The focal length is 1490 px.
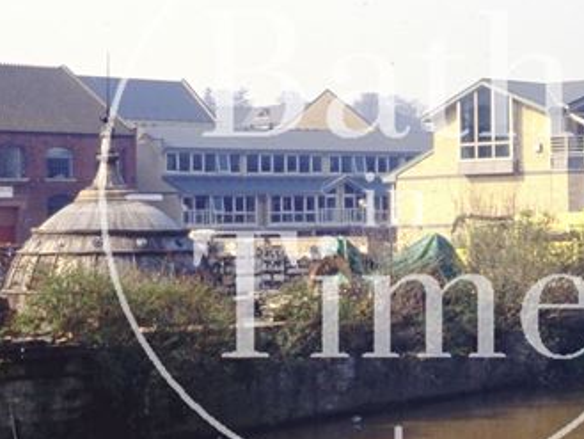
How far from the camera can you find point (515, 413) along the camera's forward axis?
2665 centimetres

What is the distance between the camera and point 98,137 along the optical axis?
172 ft

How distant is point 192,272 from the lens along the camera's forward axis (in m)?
27.2

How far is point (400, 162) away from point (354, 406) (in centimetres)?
3804

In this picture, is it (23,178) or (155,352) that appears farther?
(23,178)

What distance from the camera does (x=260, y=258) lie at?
32562 millimetres

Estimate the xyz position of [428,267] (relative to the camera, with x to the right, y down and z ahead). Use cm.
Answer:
(276, 97, 2991)

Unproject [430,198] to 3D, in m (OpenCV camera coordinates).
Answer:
(4.47, -0.69, 47.93)

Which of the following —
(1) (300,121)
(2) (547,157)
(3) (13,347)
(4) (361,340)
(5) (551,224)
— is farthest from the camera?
(1) (300,121)

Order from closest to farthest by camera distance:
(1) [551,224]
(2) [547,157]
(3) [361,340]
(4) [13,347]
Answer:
(4) [13,347] → (3) [361,340] → (1) [551,224] → (2) [547,157]

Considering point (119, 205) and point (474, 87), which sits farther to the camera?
point (474, 87)

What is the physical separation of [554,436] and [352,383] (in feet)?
12.4

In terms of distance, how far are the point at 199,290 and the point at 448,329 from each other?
6377 mm

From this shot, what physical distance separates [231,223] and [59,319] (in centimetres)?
3475

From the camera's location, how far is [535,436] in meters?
24.5

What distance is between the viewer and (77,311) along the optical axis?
22.6 m

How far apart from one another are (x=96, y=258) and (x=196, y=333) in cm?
383

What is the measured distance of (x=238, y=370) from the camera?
24.3 m

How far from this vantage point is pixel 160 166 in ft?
185

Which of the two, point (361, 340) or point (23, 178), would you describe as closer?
point (361, 340)

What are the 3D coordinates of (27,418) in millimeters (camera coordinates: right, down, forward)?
(-3830, 2886, 21892)

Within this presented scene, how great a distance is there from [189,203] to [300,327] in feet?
104

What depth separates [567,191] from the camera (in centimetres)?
4339
